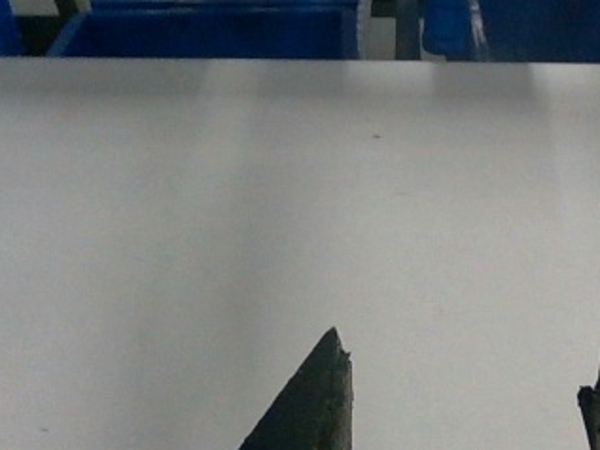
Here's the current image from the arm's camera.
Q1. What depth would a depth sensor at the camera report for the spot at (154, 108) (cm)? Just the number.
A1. 42.8

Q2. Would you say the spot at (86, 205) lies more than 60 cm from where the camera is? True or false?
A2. false

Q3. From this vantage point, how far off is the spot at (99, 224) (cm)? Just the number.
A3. 37.8

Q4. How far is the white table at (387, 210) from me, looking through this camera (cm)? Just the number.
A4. 36.5

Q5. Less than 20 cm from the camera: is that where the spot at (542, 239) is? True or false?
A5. false

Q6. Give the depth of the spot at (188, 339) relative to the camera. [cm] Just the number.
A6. 33.1

